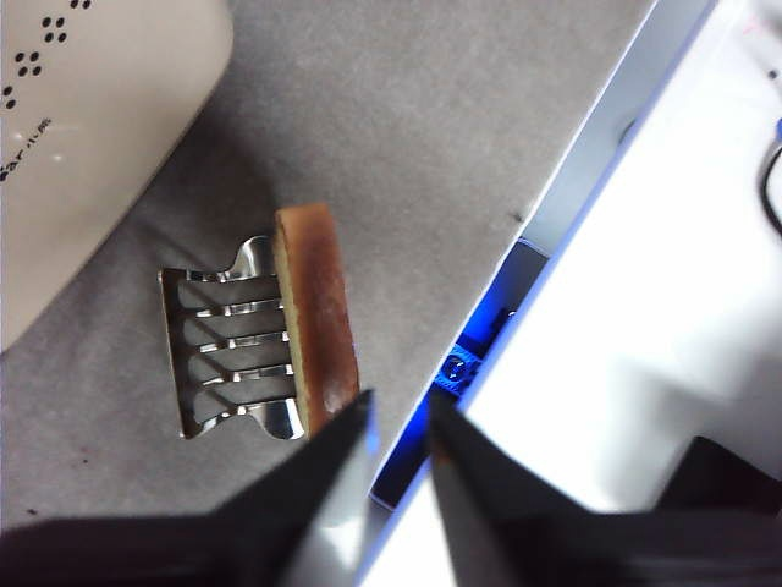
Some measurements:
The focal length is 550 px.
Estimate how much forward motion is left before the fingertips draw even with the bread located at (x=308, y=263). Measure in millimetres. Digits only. 62
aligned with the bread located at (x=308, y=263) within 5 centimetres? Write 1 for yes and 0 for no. 1
